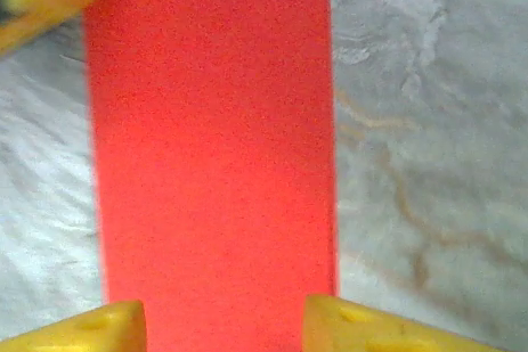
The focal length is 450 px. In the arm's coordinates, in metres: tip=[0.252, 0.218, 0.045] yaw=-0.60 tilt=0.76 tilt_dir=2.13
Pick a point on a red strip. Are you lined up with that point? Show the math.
Red strip: at (208, 139)
Spot straight below the gripper: (308, 267)
Error right in the picture ≈ -0.034 m
Error up in the picture ≈ 0.031 m
Picture right, in the arm's axes = (cos(yaw), sin(yaw)) = (cos(-0.60), sin(-0.60)) = (0.825, -0.565)
Picture up, in the arm's axes = (-sin(yaw), cos(yaw)) = (0.565, 0.825)
Move = error right * picture right + error up * picture up = -0.034 * (0.825, -0.565) + 0.031 * (0.565, 0.825) = (-0.011, 0.045) m
Goal = tip + move = (0.252, 0.218) + (-0.011, 0.045) = (0.241, 0.263) m
Length of the move = sqrt((-0.011)^2 + 0.045^2) = 0.046 m
Lined up (within 0.02 m)? 0.046 >= 0.02, so no
